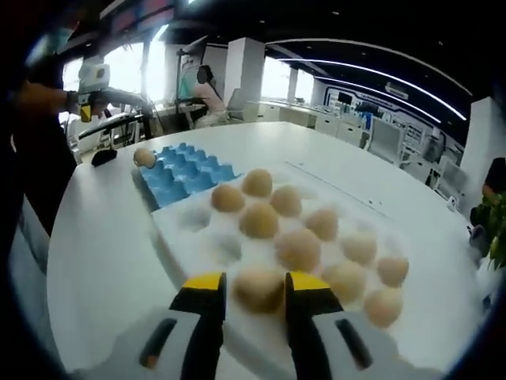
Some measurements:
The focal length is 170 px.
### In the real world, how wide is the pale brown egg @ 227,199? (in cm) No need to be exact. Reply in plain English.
The pale brown egg @ 227,199: about 4 centimeters.

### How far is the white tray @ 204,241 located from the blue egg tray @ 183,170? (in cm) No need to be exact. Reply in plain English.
Roughly 16 centimeters.

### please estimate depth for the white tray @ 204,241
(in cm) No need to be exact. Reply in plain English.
About 15 centimeters from the camera.

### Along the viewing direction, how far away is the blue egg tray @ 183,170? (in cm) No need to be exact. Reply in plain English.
27 centimeters from the camera.

